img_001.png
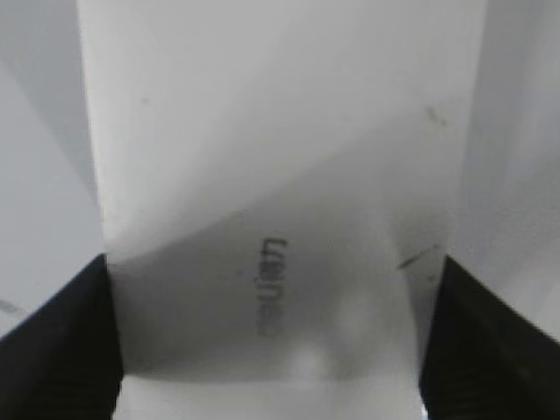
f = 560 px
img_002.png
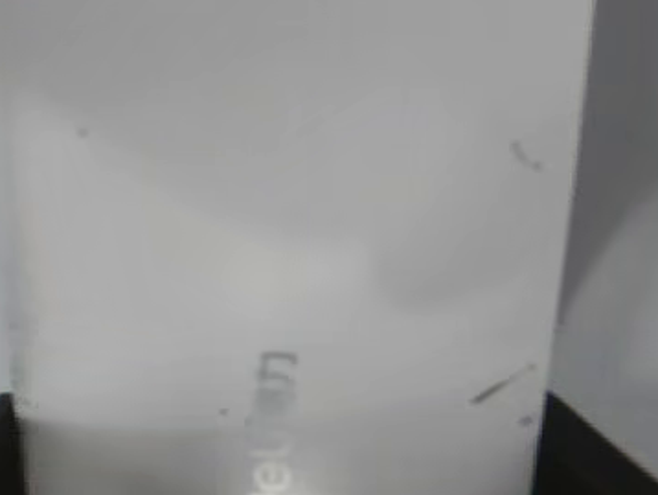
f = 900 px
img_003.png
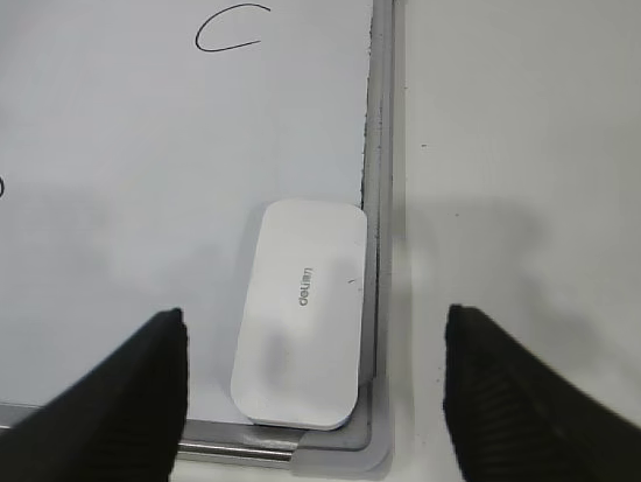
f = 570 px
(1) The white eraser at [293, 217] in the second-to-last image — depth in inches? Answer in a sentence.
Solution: It's roughly 3.6 in from the lens.
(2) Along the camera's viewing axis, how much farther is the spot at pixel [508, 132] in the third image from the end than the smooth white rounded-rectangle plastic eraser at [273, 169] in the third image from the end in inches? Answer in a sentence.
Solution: The gap is 1.1 in.
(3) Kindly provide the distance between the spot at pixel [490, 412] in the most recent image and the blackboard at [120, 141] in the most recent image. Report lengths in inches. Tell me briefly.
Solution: Around 14.6 in.
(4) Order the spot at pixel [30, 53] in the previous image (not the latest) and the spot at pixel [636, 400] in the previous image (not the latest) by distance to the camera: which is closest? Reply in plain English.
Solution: Looks like the spot at pixel [30, 53] in the previous image (not the latest).
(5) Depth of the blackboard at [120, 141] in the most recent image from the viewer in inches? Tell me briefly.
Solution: Around 16.1 in.
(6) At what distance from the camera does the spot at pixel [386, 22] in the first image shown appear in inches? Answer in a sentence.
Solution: Its depth is about 3.2 in.
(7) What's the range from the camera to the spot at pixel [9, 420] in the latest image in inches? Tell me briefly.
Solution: Looks like 11.6 in.
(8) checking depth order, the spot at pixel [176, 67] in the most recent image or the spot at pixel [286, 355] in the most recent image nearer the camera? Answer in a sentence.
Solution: The spot at pixel [286, 355] in the most recent image is the nearer one.
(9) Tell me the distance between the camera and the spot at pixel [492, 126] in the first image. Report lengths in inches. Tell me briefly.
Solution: Roughly 4.6 in from the viewpoint.
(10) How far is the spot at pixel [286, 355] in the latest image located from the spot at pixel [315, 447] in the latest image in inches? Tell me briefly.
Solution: Best guess: 1.8 in.
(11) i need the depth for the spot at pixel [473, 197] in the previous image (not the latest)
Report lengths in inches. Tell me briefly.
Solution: 3.5 in, roughly.
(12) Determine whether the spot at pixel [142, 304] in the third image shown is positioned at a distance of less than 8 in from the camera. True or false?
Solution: false
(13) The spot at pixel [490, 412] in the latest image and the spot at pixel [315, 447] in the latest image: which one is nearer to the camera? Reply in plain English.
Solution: Should be the spot at pixel [490, 412] in the latest image.
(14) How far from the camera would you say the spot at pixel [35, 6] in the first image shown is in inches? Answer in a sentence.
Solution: It's roughly 4.3 in from the lens.
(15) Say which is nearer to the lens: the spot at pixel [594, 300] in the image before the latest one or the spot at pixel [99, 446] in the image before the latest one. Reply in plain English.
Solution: Looks like the spot at pixel [99, 446] in the image before the latest one.
